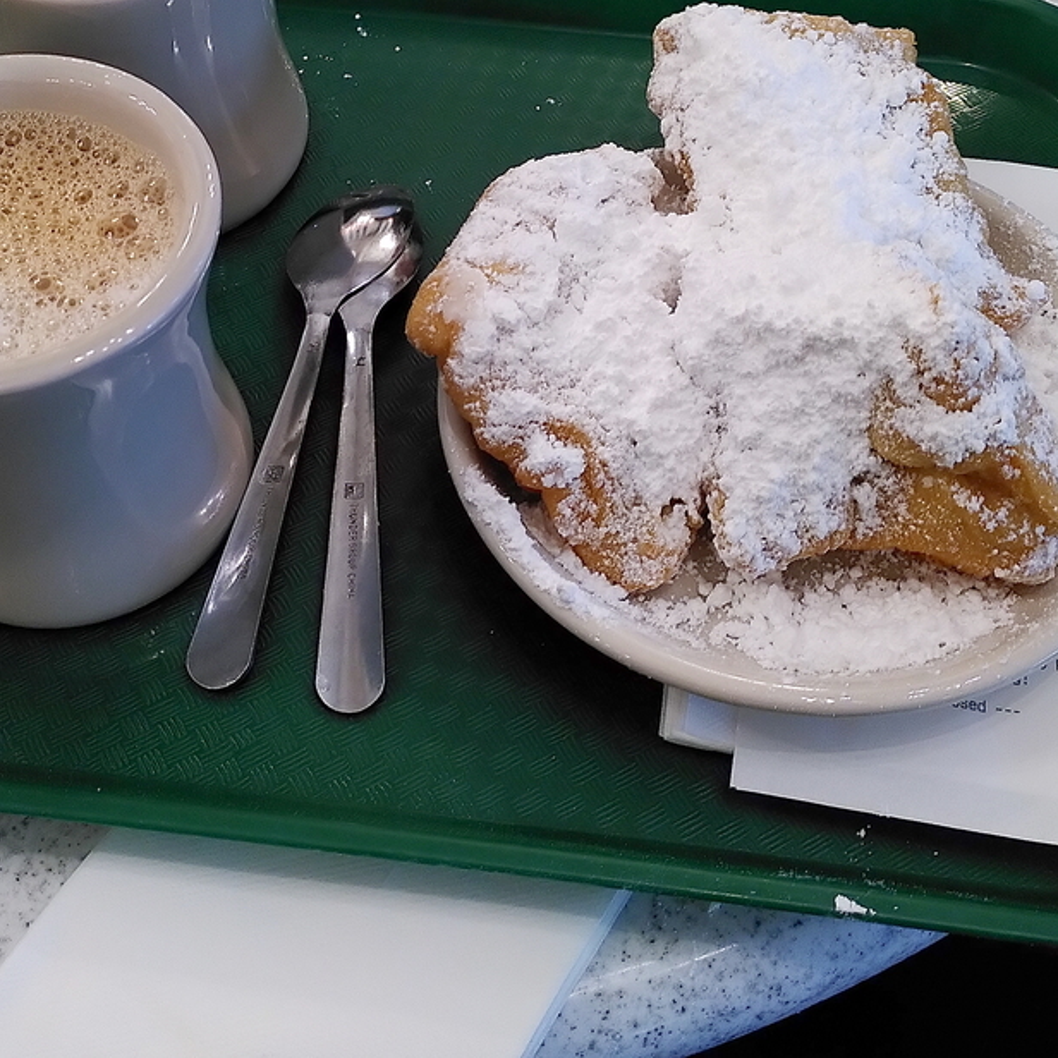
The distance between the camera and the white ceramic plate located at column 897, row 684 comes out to 33.9 cm.
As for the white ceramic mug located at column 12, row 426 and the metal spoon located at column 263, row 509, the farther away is the metal spoon.
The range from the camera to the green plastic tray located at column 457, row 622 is 38.3 cm.
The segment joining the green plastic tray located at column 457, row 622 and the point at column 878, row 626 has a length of 8.7 cm.
